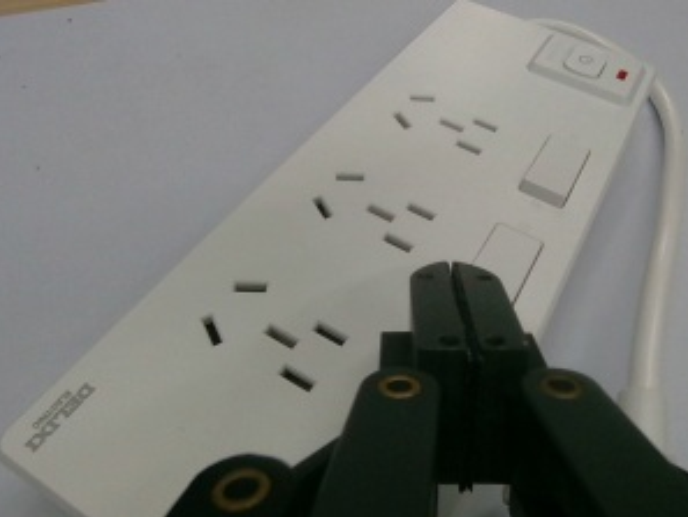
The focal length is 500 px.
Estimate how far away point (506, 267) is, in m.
0.13
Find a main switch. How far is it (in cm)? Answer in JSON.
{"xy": [575, 61], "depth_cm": 18.1}
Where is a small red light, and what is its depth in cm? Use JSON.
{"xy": [621, 75], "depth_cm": 18.0}
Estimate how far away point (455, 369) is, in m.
0.08
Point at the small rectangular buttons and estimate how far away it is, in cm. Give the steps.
Pixel: (508, 256)
Endpoints: (486, 244), (529, 272)
Size in the image = sqrt((529 - 486)^2 + (272 - 244)^2) = 51 px
Real size ≈ 1.3 cm
Distance = focal length * real size / size in the image = 500 * 1.3 / 51 = 12.7 cm
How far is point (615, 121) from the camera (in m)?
0.17
